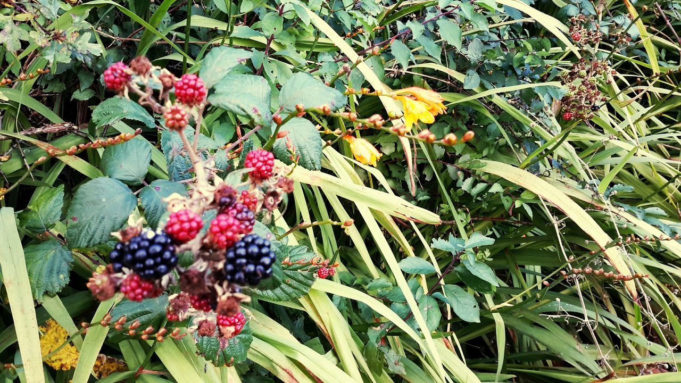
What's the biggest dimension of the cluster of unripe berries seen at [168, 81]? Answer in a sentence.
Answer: Physically, the cluster of unripe berries seen at [168, 81] is about 33 millimeters in length.
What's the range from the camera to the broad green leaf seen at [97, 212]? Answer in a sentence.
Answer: The distance from the camera to the broad green leaf seen at [97, 212] is 253 millimeters.
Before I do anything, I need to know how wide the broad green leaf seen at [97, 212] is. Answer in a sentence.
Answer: Width-wise, the broad green leaf seen at [97, 212] comes in at 24 millimeters.
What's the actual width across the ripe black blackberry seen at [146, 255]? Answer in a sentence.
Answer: The ripe black blackberry seen at [146, 255] measures 19 millimeters across.
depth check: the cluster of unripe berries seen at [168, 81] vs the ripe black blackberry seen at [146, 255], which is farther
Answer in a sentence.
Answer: Between the cluster of unripe berries seen at [168, 81] and the ripe black blackberry seen at [146, 255], the object deeper in the scene is the cluster of unripe berries.
